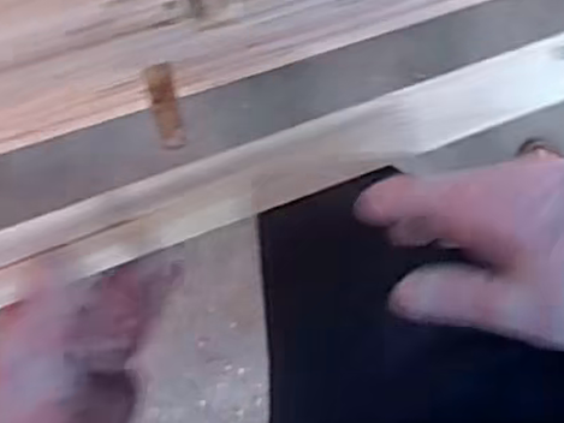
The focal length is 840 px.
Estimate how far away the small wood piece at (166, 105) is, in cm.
76.4
